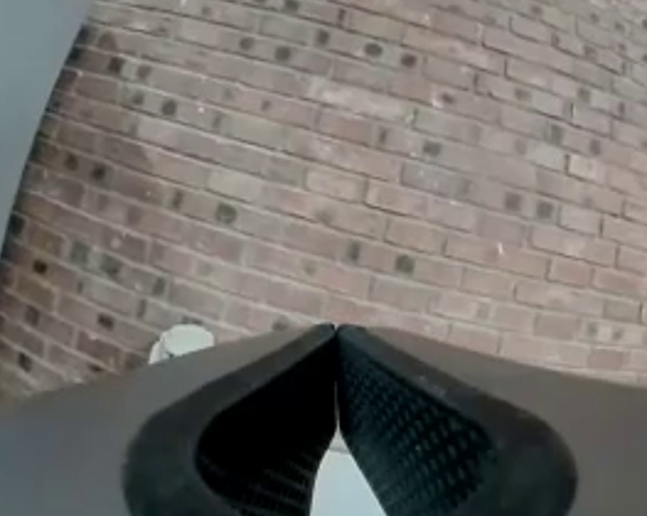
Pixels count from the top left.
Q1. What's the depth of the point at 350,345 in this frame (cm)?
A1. Roughly 11 cm

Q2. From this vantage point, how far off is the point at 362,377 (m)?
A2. Roughly 0.11 m

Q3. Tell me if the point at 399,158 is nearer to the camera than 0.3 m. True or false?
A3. False

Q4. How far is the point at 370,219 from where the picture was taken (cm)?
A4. Roughly 71 cm

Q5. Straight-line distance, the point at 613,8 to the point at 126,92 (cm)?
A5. Roughly 123 cm

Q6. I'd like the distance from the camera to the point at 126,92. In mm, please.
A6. Roughly 672 mm

